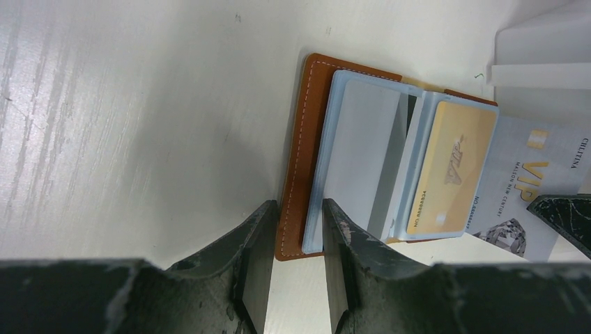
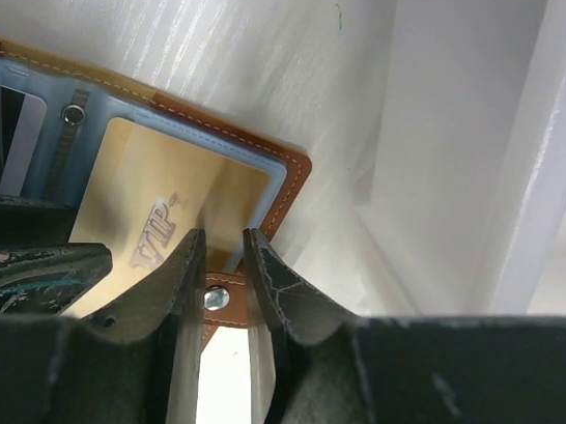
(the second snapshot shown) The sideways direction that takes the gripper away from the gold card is right.
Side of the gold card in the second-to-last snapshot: right.
